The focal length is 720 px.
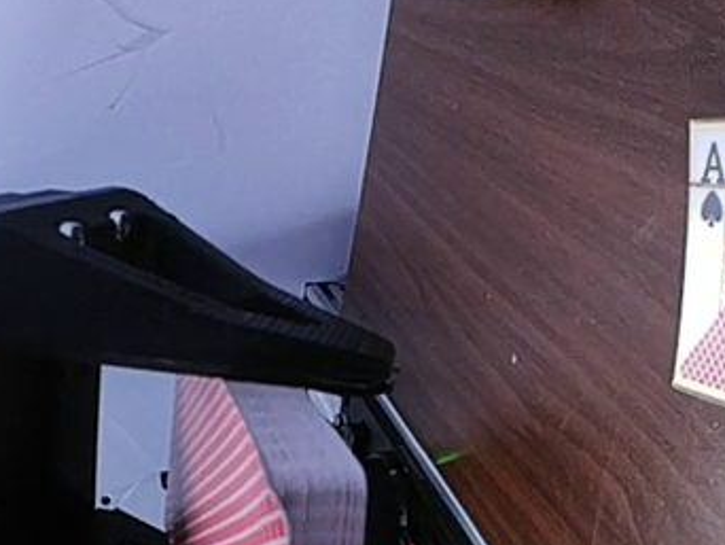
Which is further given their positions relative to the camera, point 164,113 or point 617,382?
point 164,113

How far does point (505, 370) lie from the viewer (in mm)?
364

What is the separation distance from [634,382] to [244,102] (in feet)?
1.148

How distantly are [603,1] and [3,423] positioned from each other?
27.9 cm

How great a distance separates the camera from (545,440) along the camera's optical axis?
0.333 meters

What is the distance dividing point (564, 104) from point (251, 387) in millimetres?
250

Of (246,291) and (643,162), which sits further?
(643,162)

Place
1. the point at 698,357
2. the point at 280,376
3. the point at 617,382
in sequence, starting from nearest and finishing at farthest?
the point at 280,376
the point at 698,357
the point at 617,382

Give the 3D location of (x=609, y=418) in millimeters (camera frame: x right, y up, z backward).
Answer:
(107, -60, -294)

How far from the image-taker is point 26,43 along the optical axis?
43.8cm

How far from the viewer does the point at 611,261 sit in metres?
0.294

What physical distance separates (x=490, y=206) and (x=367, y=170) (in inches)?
5.96

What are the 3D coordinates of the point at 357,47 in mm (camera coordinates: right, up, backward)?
(-1, 168, -523)

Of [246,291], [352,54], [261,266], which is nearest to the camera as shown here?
[246,291]

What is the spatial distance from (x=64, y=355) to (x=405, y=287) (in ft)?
1.177

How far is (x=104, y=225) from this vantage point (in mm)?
137

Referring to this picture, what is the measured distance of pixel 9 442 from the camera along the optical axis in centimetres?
12.8

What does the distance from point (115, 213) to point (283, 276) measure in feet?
1.534

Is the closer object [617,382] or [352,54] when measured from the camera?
[617,382]

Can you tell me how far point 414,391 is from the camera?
1.485 ft

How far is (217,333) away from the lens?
0.111m

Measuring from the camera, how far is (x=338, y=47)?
51.8 cm

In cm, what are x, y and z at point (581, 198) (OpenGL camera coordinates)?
(9.8, 3.4, -31.0)
